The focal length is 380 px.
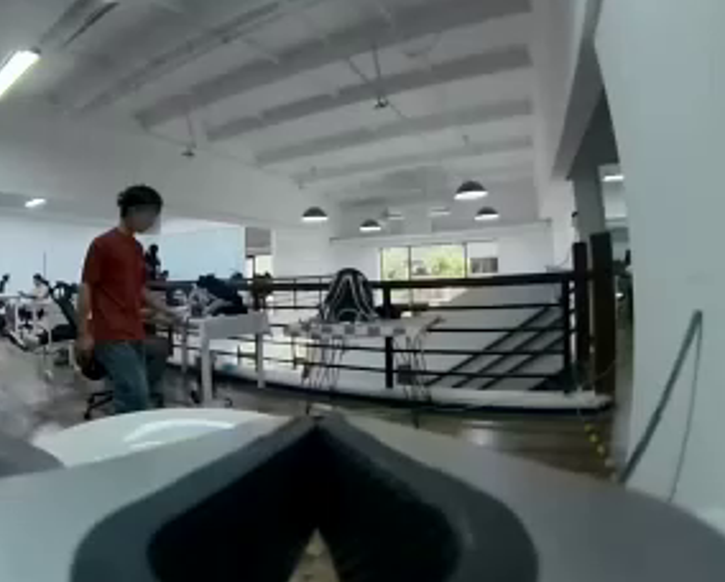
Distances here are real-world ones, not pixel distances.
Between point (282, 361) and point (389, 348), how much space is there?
3.545 ft

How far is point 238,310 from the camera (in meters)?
3.445

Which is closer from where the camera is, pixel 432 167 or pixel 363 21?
pixel 363 21

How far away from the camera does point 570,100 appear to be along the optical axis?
7.372ft

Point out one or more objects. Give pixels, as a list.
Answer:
- plate [141,437]

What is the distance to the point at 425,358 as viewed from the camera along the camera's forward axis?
128.08 inches

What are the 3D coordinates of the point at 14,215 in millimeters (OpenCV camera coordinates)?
(-4949, -911, 4150)

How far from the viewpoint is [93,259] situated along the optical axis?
1893 millimetres

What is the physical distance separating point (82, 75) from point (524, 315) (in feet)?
17.206

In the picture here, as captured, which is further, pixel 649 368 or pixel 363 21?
pixel 363 21

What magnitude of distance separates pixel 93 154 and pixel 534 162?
6.029 meters

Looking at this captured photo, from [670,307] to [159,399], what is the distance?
3.539 meters

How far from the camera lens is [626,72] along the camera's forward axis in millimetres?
1162

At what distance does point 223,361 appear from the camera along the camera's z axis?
152.57 inches

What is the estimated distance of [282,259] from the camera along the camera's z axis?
5.024m

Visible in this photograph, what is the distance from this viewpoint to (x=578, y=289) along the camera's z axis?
2832 mm

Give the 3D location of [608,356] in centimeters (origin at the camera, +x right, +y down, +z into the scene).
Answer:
(179.1, 51.2, 261.7)

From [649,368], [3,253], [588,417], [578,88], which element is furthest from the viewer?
[3,253]
